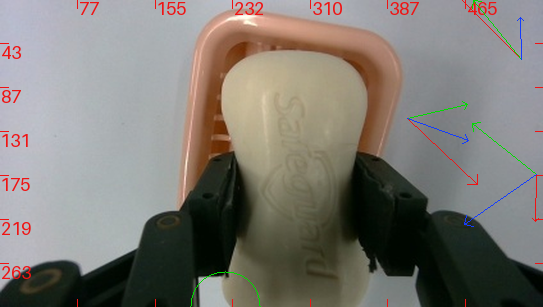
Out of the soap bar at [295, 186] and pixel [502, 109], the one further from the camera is pixel [502, 109].
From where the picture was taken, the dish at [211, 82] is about 12.3 cm away.
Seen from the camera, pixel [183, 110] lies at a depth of 15.5 cm.
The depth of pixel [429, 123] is 13.9 cm.
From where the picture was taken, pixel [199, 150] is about 13.0 cm away.
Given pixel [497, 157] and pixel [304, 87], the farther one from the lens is pixel [497, 157].
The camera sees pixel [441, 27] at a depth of 12.9 cm.
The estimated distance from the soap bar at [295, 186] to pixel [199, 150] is 6.4 cm.
